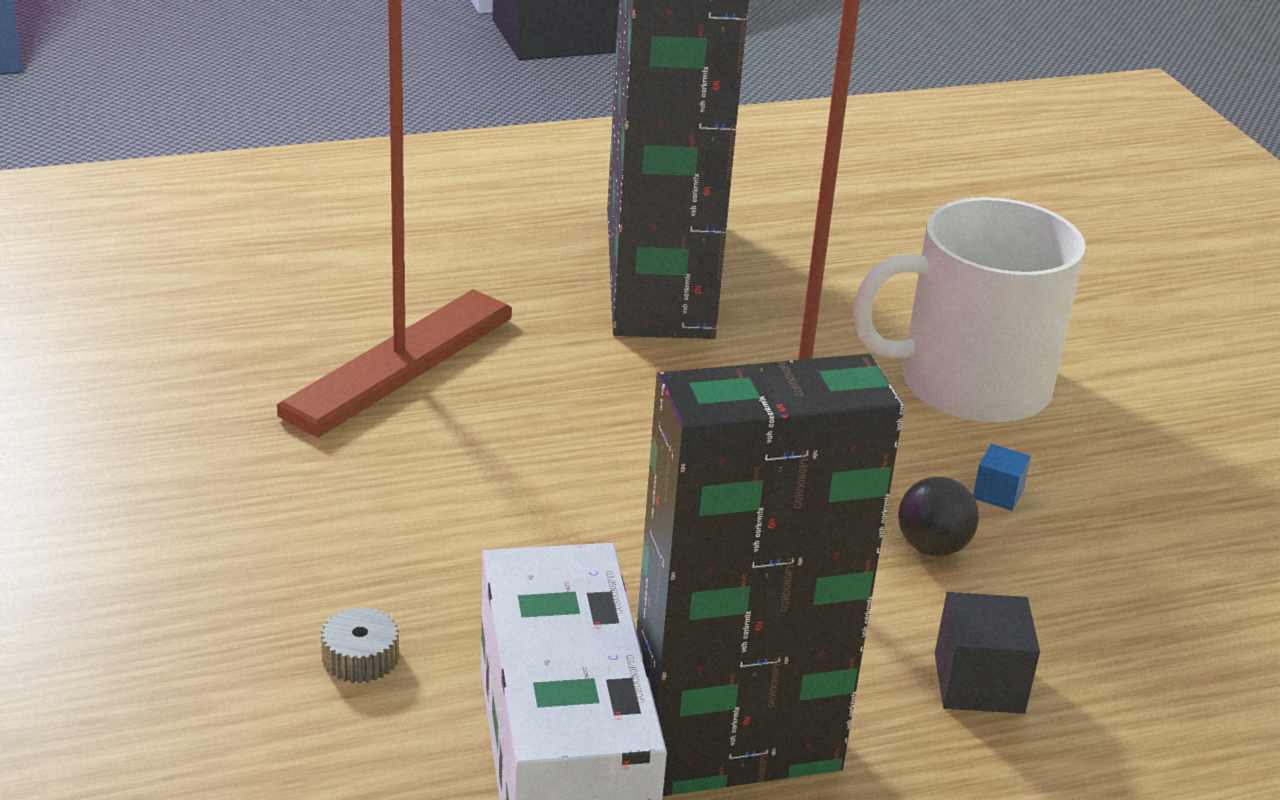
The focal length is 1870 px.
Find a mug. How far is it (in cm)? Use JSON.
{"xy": [983, 313], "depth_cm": 100.1}
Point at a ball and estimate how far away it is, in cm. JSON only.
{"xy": [938, 516], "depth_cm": 91.0}
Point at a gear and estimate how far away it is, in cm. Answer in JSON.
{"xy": [360, 644], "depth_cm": 83.3}
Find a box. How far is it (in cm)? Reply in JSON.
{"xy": [566, 678], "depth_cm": 74.3}
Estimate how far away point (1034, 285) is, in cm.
99.0
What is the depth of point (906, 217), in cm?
123.2
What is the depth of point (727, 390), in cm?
70.0
